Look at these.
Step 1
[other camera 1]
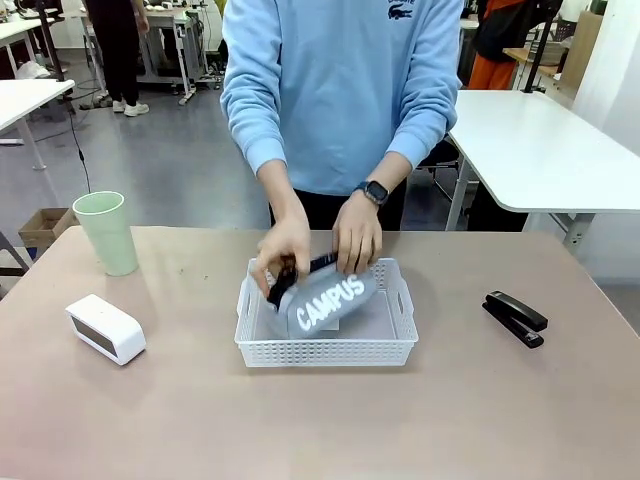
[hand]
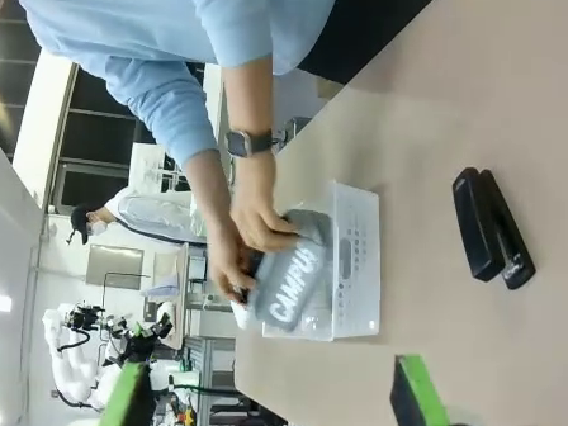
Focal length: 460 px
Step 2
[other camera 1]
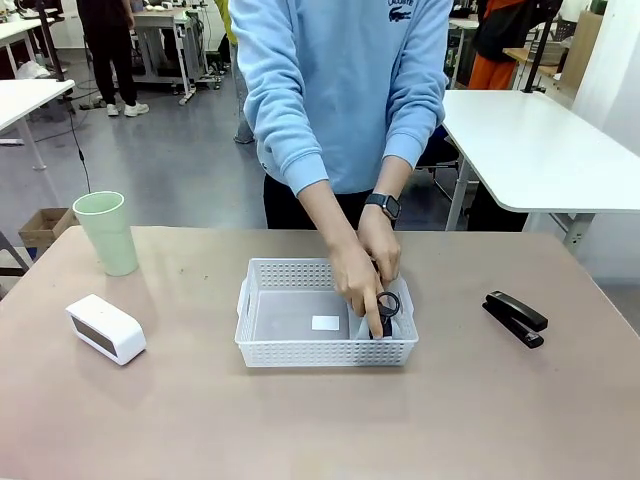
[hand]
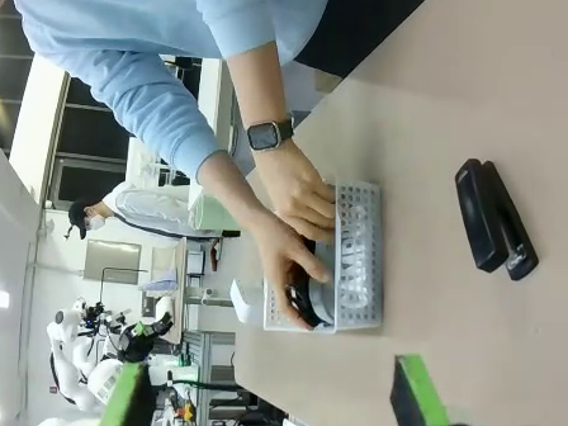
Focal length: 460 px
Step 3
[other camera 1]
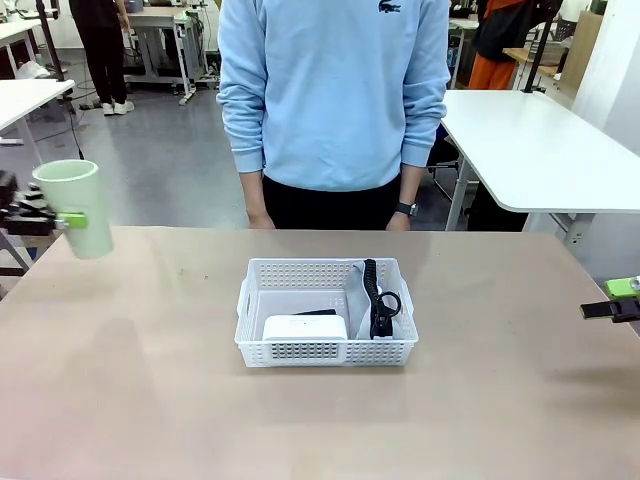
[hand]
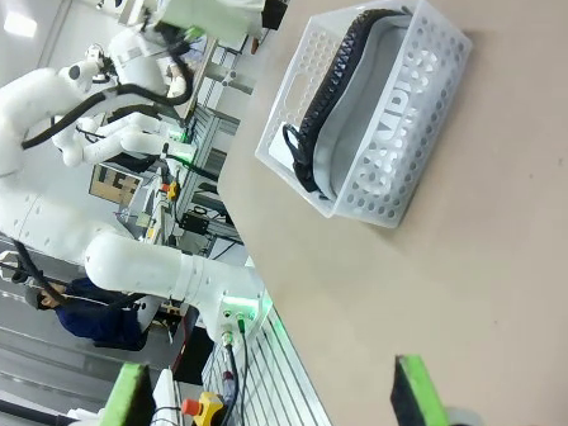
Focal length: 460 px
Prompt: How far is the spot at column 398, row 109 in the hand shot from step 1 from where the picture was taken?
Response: 603 millimetres.

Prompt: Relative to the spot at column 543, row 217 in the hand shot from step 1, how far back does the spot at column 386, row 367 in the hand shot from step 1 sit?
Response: 197 millimetres.

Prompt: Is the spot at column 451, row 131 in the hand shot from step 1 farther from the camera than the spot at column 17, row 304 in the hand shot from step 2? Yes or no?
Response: No.

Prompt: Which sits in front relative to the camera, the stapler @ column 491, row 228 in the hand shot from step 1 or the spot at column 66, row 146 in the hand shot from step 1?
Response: The stapler @ column 491, row 228 in the hand shot from step 1.

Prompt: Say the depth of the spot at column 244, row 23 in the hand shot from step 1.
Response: 525 millimetres.

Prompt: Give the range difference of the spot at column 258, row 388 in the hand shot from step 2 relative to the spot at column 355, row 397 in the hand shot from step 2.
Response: 391 millimetres.

